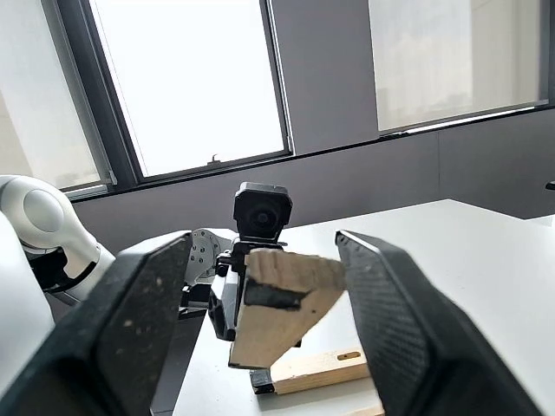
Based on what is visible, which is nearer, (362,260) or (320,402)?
(362,260)

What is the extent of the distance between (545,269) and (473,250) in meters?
0.115

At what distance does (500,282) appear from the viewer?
17.24 inches

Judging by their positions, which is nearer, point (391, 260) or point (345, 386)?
point (391, 260)

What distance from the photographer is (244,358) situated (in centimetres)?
14.6

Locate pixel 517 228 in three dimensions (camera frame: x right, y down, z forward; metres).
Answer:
(0.558, 0.013, 0.601)

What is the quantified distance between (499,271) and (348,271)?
53.1 centimetres

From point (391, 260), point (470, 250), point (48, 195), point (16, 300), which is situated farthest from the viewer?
point (470, 250)

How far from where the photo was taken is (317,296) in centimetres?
10.8

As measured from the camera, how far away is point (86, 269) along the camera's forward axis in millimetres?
354

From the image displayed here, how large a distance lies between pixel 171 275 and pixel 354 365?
1.027ft

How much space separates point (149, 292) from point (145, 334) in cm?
1.0

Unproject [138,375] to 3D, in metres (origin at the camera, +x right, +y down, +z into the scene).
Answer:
(-0.033, 0.037, 0.064)

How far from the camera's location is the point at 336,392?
1.033 ft

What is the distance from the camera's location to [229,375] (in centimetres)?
37.1

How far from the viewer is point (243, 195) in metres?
0.225

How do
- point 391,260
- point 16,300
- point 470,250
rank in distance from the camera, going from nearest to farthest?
point 391,260 < point 16,300 < point 470,250

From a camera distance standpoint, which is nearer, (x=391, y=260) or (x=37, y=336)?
(x=391, y=260)

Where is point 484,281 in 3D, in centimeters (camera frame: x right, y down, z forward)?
(35.9, 10.0, 44.9)

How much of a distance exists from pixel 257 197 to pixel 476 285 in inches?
17.15

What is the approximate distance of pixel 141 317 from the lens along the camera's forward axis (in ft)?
0.216

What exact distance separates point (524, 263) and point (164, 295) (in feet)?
2.047

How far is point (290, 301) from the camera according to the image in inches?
4.24
